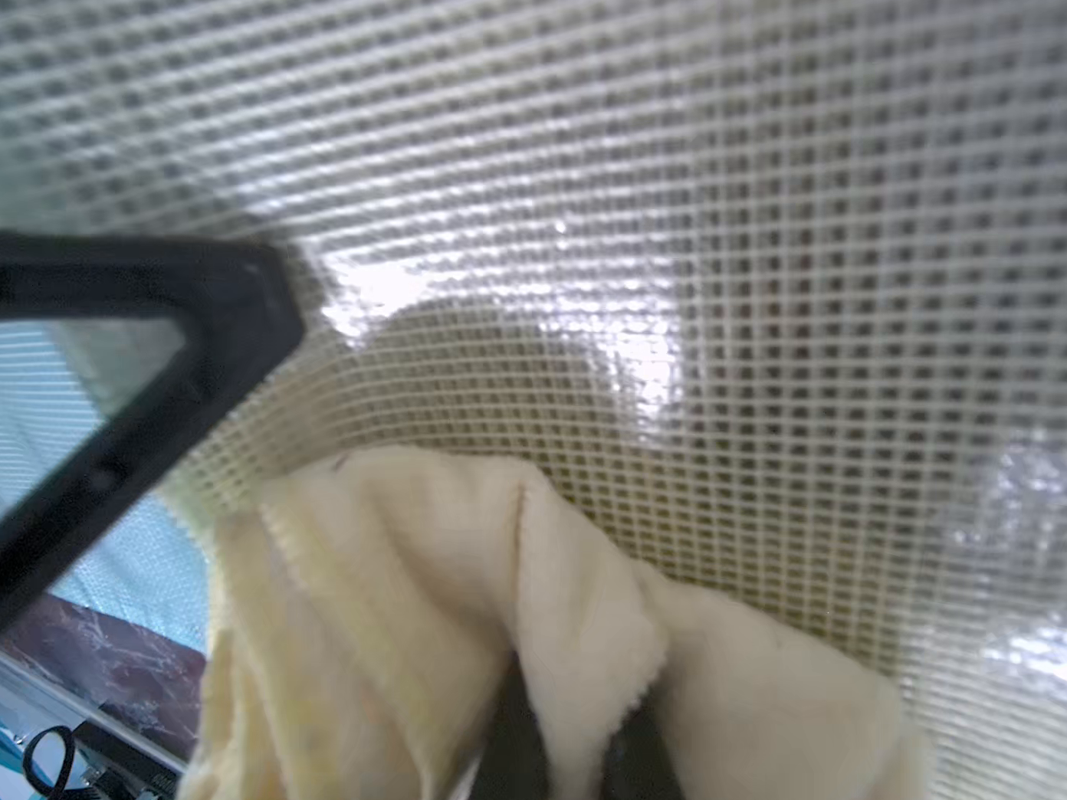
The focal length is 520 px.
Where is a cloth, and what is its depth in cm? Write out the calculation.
Location: (405, 564)
Edge pixels: (210, 640), (819, 640)
Apparent span = 819 − 210 = 609 px
Physical span ≈ 10.1 cm
Distance from the camera = focal length × physical span / apparent span = 520 × 10.1 / 609 = 8.6 cm
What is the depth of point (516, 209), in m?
0.067
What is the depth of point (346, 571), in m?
0.081
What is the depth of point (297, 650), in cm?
7.9
